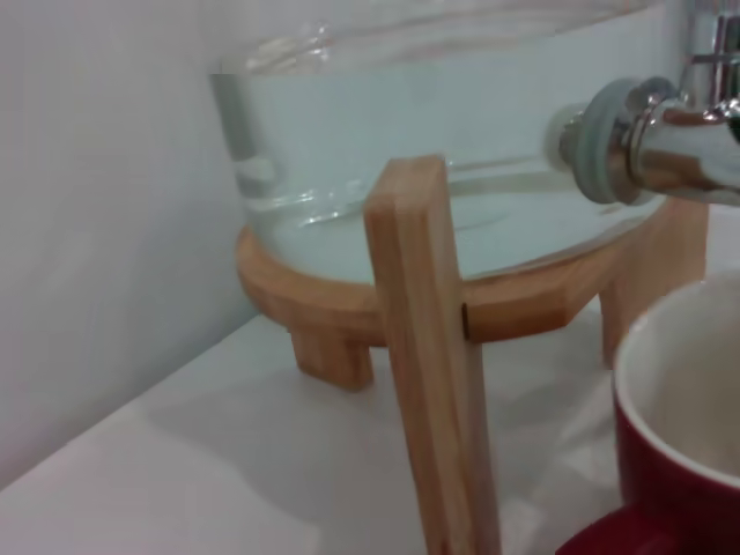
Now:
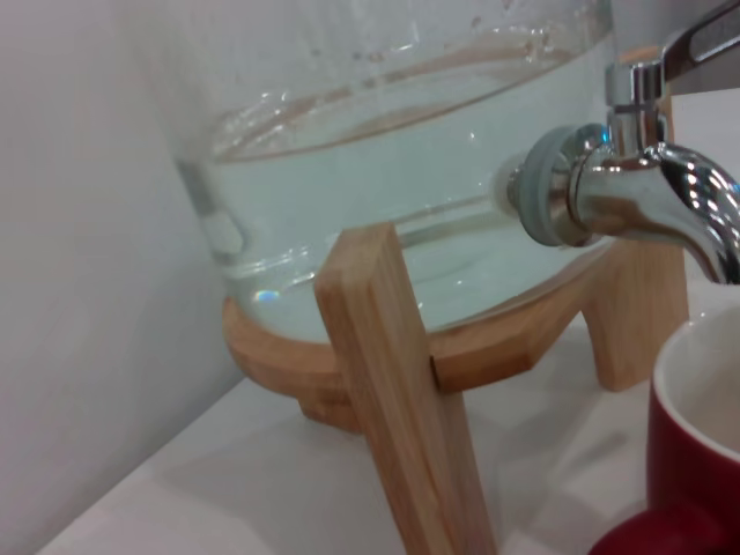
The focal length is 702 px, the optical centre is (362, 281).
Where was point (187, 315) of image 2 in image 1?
[187, 257]
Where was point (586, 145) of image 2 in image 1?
[650, 99]
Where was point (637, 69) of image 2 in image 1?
[722, 18]
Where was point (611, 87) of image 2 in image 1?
[691, 35]
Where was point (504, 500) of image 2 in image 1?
[503, 467]
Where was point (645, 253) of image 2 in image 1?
[671, 234]
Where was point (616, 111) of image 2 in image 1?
[694, 61]
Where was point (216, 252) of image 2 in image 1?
[244, 179]
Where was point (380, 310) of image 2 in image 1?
[430, 240]
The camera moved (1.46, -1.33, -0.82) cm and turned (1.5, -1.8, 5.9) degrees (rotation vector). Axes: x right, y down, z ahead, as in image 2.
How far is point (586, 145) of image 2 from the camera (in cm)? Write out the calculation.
Same point in image 1: (650, 99)
Lens distortion: small
Corrected for the turn = (650, 99) rotated by (-1.5, 1.8, -5.9) degrees = (654, 86)
Parallax in x = 654 - 586 = 68 px
Pixels from centre = 654 - 362 = 292 px
Depth = (focal length × move right - pixels from centre × move ahead) / parallax = (702 × 1.46 - 292 × (-0.82)) / 68 = (1024.92 - (-239.44)) / 68 = 1264.36 / 68 = 18.6 cm
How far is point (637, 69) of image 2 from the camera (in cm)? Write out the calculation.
Same point in image 1: (722, 18)
Lens distortion: small
Corrected for the turn = (722, 18) rotated by (-1.5, 1.8, -5.9) degrees = (718, -2)
Parallax in x = 718 - 637 = 81 px
Pixels from centre = 718 - 362 = 356 px
Depth = (focal length × move right - pixels from centre × move ahead) / parallax = (702 × 1.46 - 356 × (-0.82)) / 81 = (1024.92 - (-291.92)) / 81 = 1316.84 / 81 = 16.3 cm
